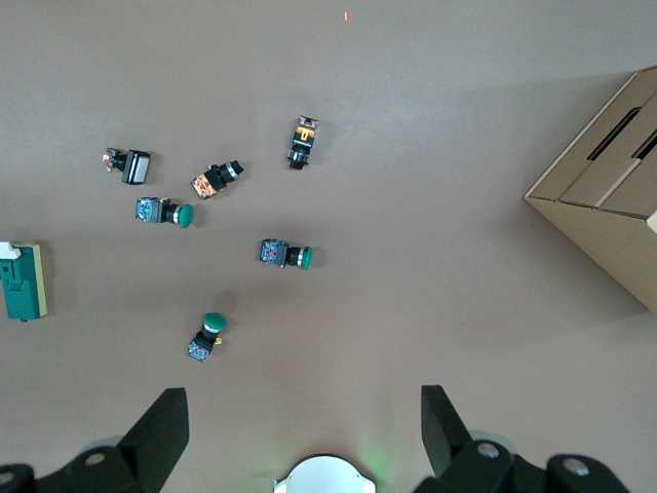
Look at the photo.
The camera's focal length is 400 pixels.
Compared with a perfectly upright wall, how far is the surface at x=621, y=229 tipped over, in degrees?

0

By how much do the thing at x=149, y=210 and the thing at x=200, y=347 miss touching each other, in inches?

5.7

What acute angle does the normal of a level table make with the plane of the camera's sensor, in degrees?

78

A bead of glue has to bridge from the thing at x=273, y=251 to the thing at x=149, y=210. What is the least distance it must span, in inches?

4.4

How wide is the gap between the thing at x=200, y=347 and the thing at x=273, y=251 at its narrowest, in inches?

4.7

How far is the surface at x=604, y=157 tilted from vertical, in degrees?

1

